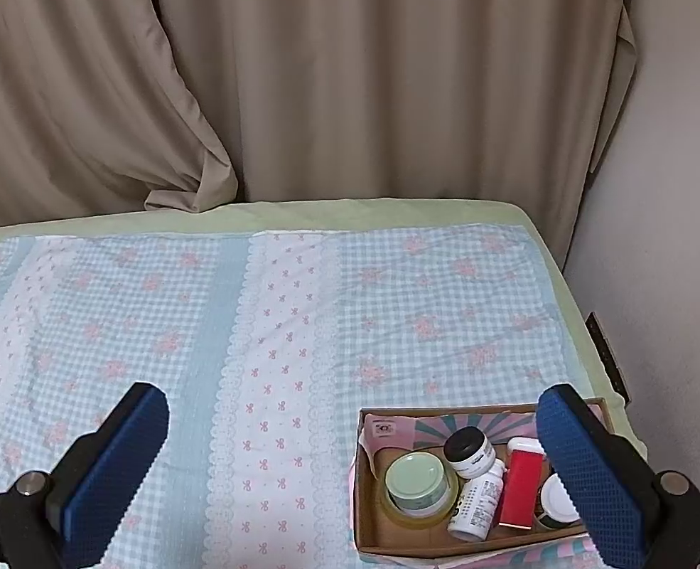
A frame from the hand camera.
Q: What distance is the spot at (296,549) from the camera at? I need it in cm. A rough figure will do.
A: 45 centimetres
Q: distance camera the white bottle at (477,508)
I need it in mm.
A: 435 millimetres
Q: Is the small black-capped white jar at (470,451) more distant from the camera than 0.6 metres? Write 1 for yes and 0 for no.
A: 0
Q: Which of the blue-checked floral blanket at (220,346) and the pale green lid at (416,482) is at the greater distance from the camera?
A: The blue-checked floral blanket
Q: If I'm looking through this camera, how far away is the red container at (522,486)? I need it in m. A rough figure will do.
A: 0.45 metres
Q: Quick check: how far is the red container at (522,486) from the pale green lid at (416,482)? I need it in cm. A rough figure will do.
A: 14 centimetres
